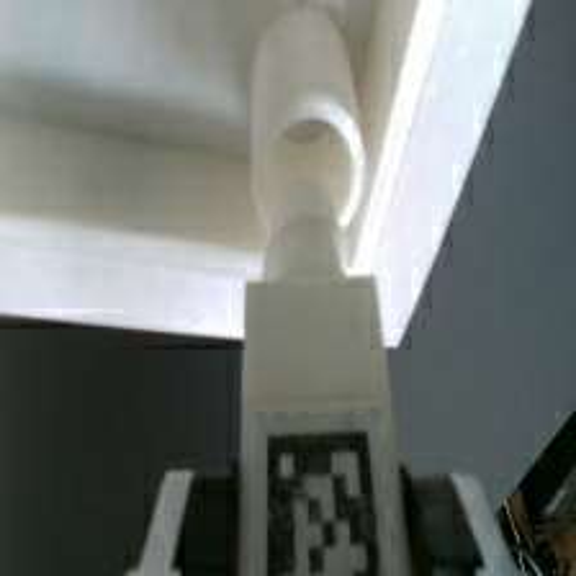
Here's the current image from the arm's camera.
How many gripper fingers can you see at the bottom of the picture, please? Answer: Two gripper fingers.
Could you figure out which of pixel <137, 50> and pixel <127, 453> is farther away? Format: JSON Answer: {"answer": "pixel <127, 453>"}
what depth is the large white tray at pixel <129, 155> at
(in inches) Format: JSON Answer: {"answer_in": 5.3}
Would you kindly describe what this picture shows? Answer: A gripper holds a white piece with a black-and-white square-patterned marker up against a hollow white cylinder in the corner of a large white tray-like object, with a dark grey surface behind.
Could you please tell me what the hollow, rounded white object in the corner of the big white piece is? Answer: It is a white cylindrical tube or socket with an open end.
